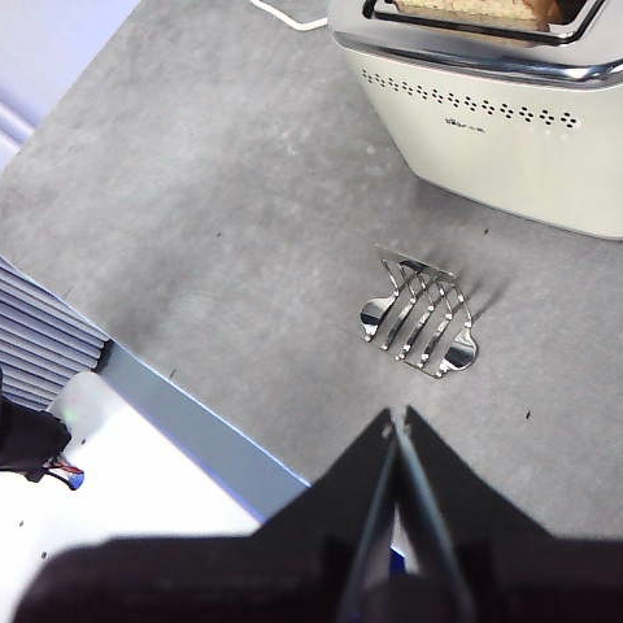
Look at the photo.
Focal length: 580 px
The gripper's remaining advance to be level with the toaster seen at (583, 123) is 24.6 centimeters.
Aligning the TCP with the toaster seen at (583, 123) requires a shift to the right.
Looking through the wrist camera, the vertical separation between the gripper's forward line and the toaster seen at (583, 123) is 5.0 centimeters up.
